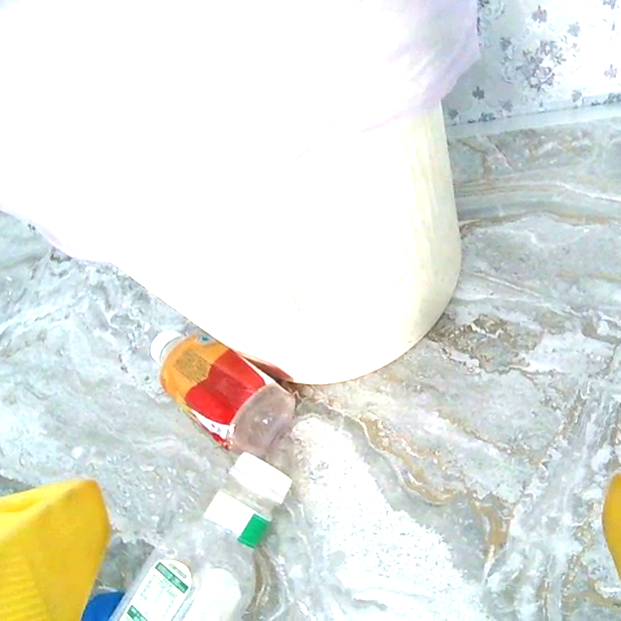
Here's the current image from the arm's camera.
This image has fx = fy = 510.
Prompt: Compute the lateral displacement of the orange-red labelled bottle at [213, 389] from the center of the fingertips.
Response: 9.6 cm left

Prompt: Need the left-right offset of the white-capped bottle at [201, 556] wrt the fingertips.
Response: 8.9 cm left

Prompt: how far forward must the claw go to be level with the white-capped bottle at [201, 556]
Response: 13.7 cm

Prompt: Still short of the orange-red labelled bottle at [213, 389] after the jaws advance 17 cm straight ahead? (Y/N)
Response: Y

